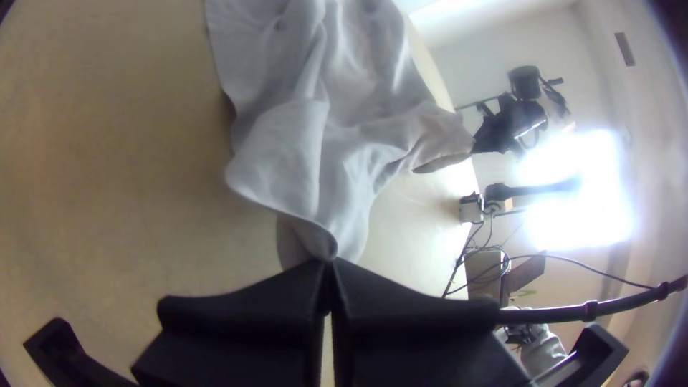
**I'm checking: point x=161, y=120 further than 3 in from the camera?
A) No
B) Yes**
B) Yes

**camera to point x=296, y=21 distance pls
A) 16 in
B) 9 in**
B) 9 in

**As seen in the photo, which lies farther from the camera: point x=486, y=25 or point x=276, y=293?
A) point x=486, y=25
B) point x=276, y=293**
A) point x=486, y=25

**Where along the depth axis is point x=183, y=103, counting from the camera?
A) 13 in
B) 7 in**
B) 7 in

